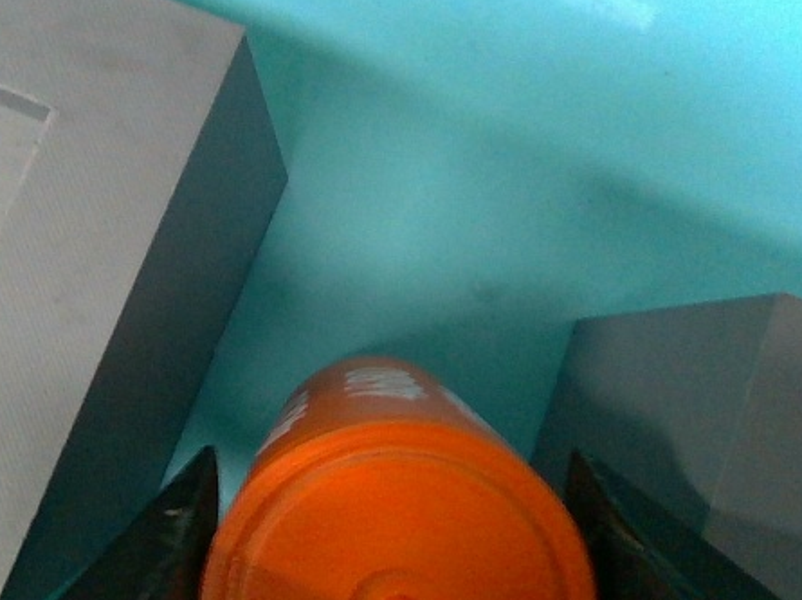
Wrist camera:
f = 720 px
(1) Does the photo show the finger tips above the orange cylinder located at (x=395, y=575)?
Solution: yes
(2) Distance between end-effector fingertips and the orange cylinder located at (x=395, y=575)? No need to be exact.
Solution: 24 mm
